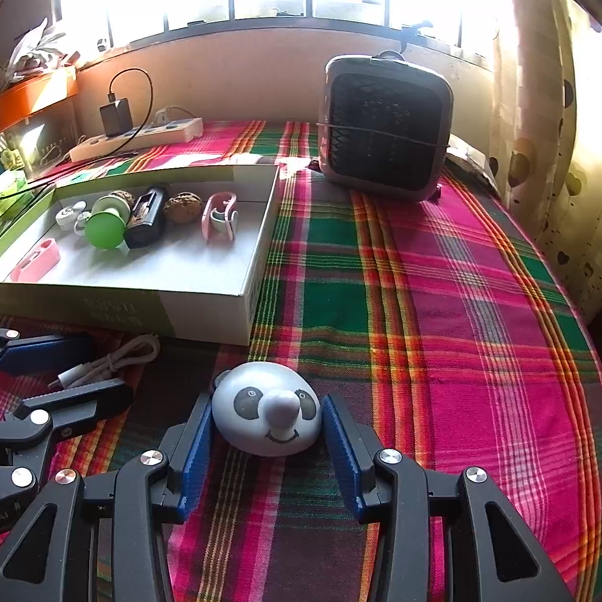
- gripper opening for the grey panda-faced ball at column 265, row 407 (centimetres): 4
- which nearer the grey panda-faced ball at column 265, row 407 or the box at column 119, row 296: grey panda-faced ball
